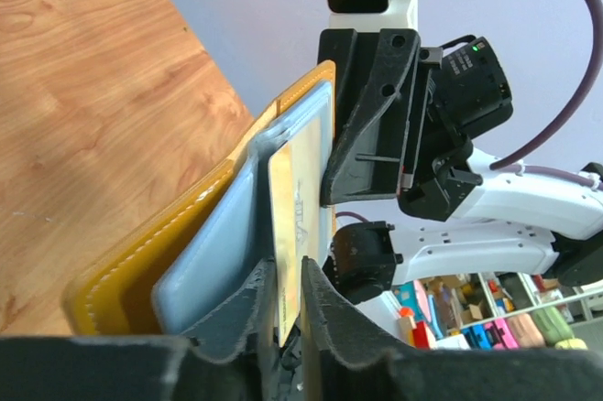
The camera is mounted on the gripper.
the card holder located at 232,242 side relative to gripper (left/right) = left
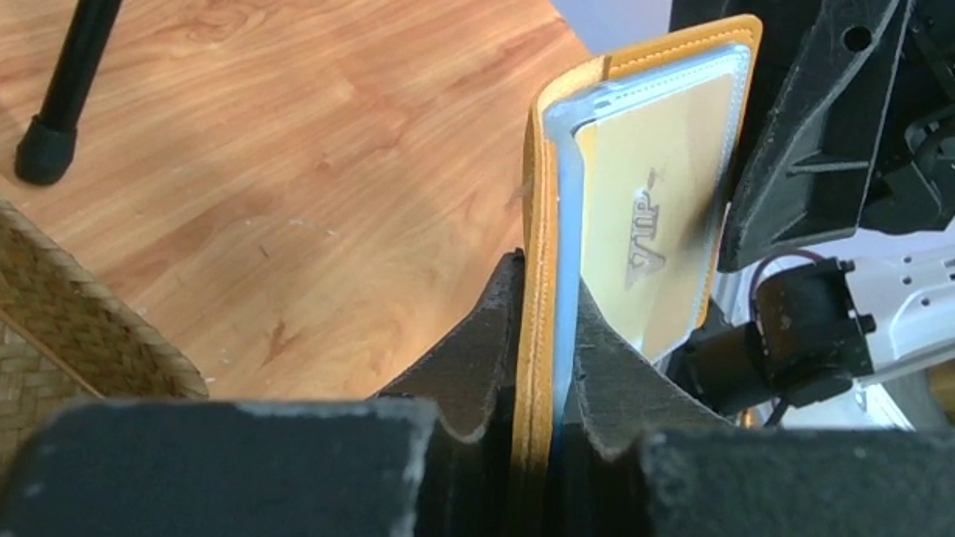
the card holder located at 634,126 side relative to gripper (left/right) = right
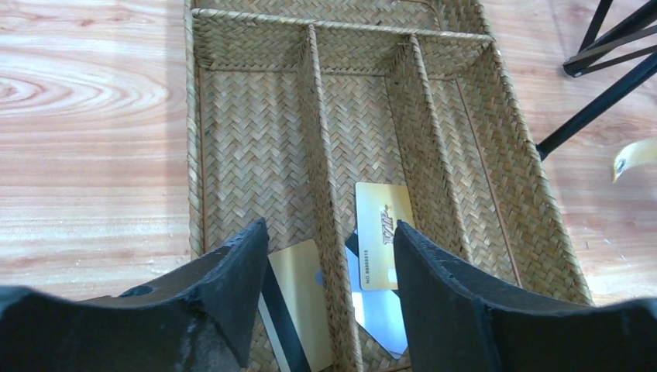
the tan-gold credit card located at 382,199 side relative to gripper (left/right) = right
